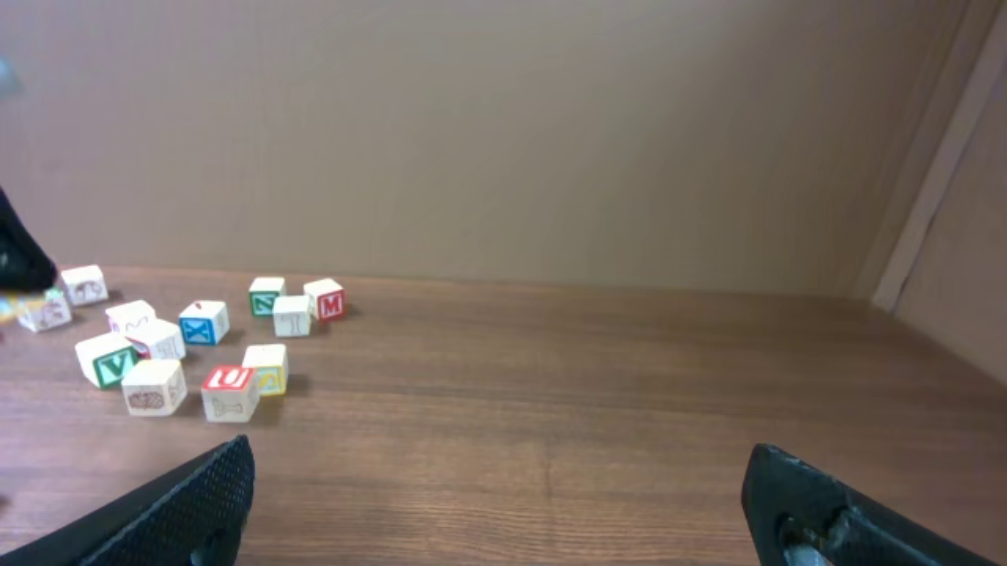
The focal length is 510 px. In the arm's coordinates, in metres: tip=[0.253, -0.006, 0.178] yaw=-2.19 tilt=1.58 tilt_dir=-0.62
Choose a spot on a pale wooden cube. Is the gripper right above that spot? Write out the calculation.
Pale wooden cube: at (154, 392)
Where the gripper would land: below the picture
Error right in the picture ≈ -0.239 m
Error up in the picture ≈ 0.231 m
Picture right, in the arm's axes = (cos(yaw), sin(yaw)) = (cos(-2.19), sin(-2.19)) = (-0.580, -0.814)
Picture up, in the arm's axes = (-sin(yaw), cos(yaw)) = (0.814, -0.580)
Move = error right · picture right + error up · picture up = -0.239 · (-0.580, -0.814) + 0.231 · (0.814, -0.580) = (0.327, 0.061) m
Target = tip + move = (0.253, -0.006) + (0.327, 0.061) = (0.580, 0.055) m
Distance to move = √(0.327² + 0.061²) = 0.333 m
Lined up (within 0.02 m)? 0.333 ≥ 0.02, so no
